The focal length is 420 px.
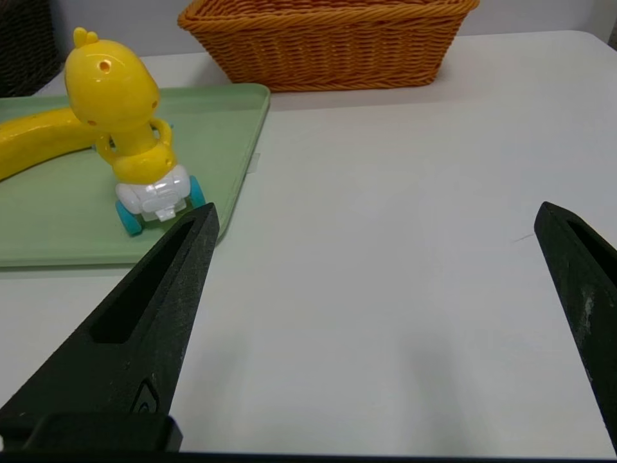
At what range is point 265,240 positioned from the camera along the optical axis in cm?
28.5

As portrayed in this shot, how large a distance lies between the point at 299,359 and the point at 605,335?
0.506 feet

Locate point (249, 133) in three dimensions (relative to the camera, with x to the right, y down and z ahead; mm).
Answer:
(-55, -93, 400)

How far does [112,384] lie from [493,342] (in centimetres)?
19.0

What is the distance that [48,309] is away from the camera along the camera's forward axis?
261 millimetres

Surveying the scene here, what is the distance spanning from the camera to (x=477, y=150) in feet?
1.12

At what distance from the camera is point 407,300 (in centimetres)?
23.2

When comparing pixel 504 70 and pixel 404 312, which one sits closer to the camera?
pixel 404 312

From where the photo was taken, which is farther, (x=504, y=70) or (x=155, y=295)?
(x=504, y=70)

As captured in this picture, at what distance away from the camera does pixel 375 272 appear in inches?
9.90

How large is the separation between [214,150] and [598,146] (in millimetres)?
328

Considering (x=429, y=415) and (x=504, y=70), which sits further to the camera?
(x=504, y=70)

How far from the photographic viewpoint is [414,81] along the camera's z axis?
442 mm

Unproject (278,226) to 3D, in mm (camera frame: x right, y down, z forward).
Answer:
(-20, -3, 296)

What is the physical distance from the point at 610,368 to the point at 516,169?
0.27 m

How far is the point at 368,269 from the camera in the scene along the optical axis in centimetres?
25.4

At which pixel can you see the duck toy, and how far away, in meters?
(130,141), 0.269 meters

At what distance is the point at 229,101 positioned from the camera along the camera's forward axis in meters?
0.46
